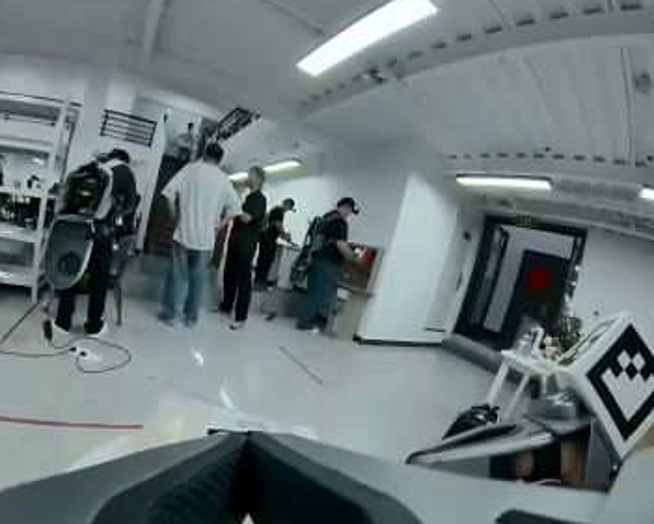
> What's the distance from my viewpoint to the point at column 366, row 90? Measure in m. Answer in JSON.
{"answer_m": 2.73}
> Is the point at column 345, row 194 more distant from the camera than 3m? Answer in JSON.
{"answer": true}
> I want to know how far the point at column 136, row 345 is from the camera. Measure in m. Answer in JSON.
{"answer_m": 1.71}
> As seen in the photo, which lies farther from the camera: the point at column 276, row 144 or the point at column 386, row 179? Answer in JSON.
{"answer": "point at column 276, row 144"}
